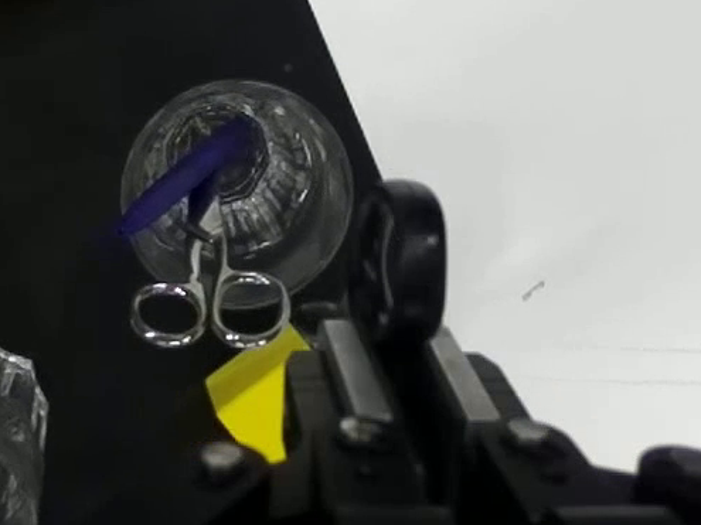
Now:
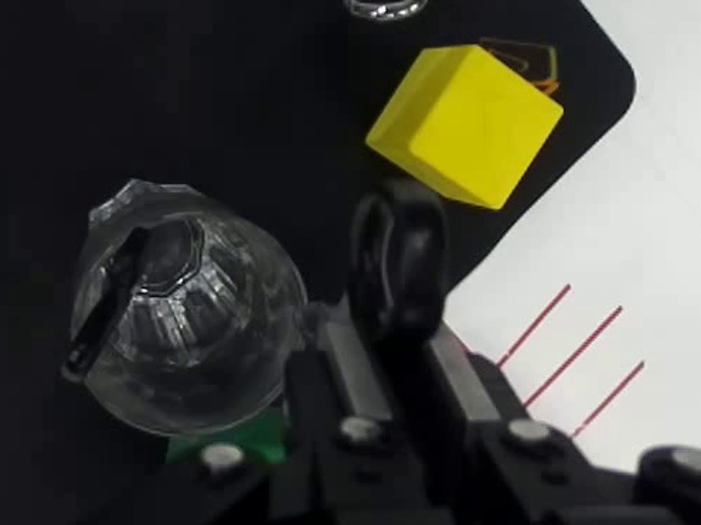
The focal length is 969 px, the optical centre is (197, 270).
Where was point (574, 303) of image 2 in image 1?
out of view
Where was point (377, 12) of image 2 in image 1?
[149, 335]
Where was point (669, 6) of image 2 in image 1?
[524, 360]
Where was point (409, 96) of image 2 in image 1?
[249, 361]
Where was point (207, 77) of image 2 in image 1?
[82, 276]
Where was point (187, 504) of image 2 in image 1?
on the gripper
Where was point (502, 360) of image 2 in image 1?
out of view
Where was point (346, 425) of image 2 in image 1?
on the gripper
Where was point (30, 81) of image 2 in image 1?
out of view
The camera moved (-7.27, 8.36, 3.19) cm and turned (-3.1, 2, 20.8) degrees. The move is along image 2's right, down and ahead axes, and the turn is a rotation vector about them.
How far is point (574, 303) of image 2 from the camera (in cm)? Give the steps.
Match in image 1: out of view, so can't triangulate
Estimated depth ~ 47.7 cm
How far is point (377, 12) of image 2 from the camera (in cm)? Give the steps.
Match in image 1: (149, 335)
Lens distortion: small
With the camera's turn undone = (149, 335) rotated by (3.1, -2, -20.8) degrees = (133, 303)
Shift in y = 303 - 12 = 291 px
Pixels from centre = 303 - 270 = 33 px
Depth = (focal length * move down - pixels from centre * move ahead) / shift = (969 * 8.36 - 33 * 3.19) / 291 = (8100.84 - 105.27) / 291 = 7995.57 / 291 = 27.5 cm
